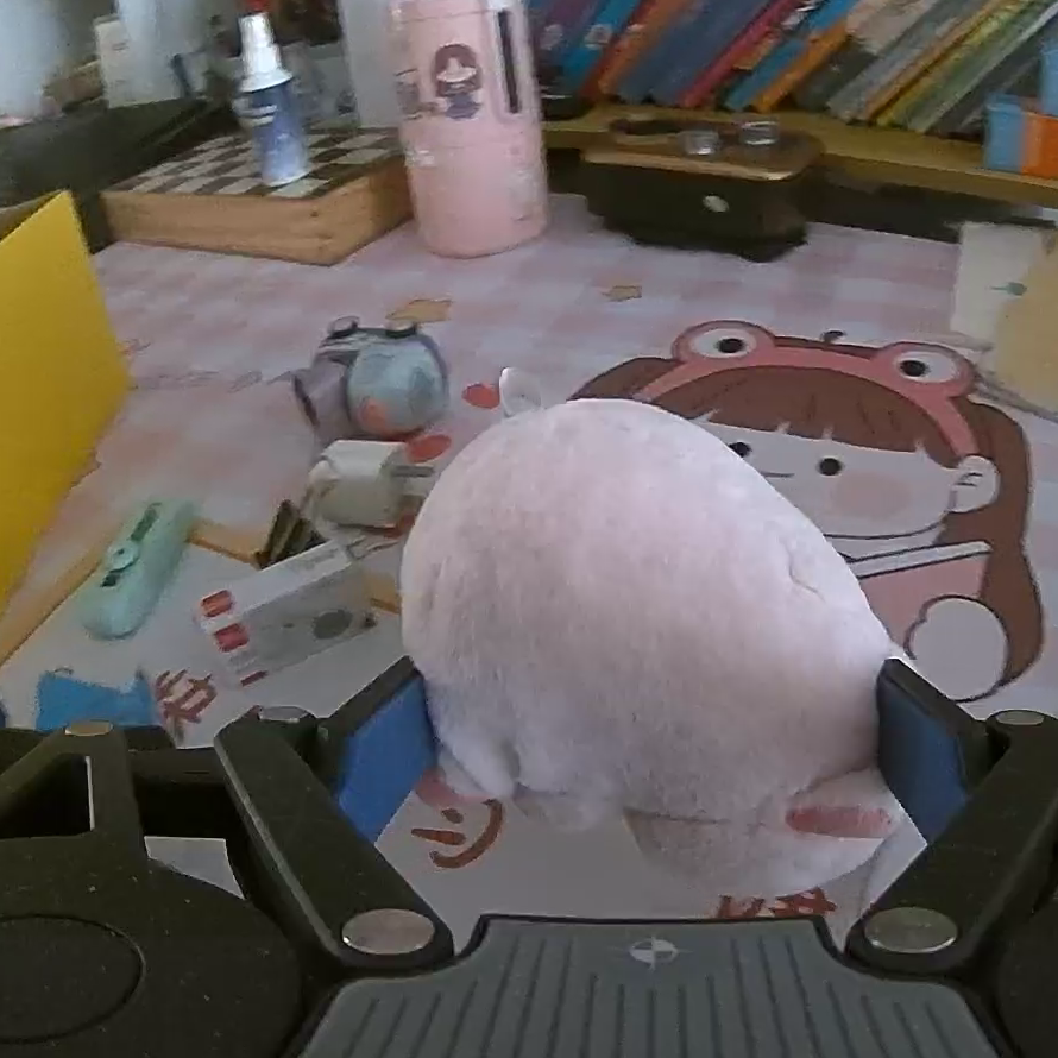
Operator: open gripper how much for the pink plush, in centimetres? Digits only.
Robot: 8
Operator: farther from camera: the pink plush or the tabletop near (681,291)?
Robot: tabletop
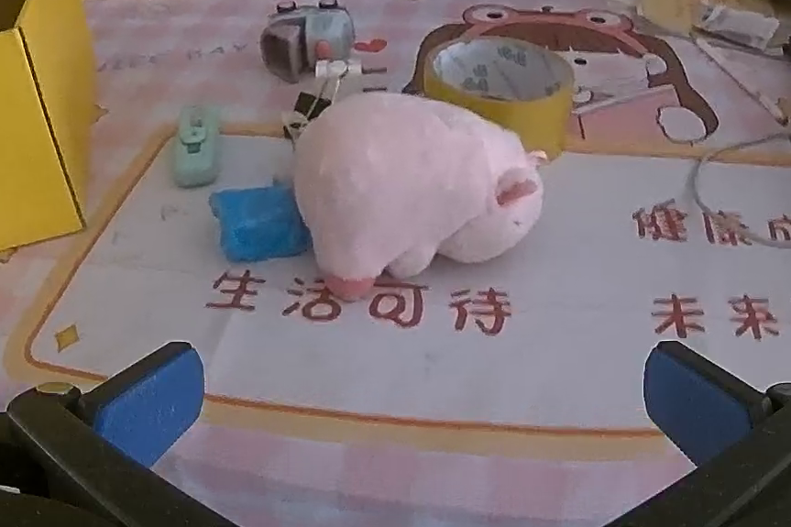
Operator: open gripper how much for the pink plush pig, in centimetres? Digits only.
Robot: 7
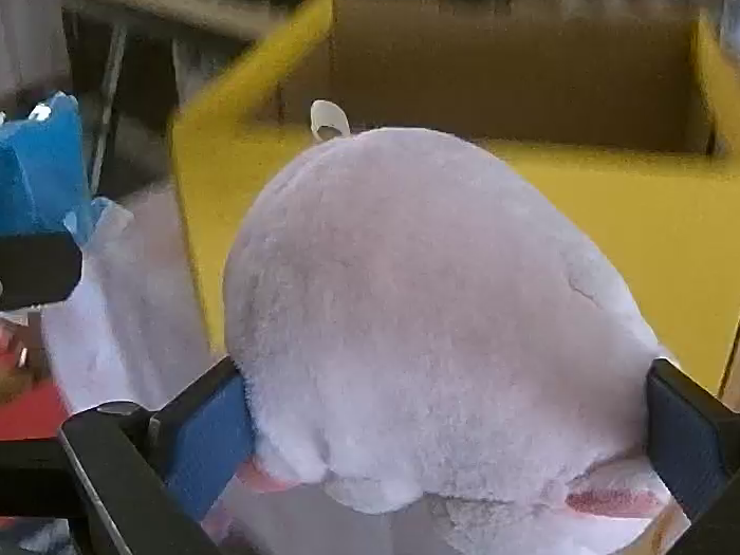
Operator: open gripper how much for the pink plush toy, in centimetres? Digits only.
Robot: 7
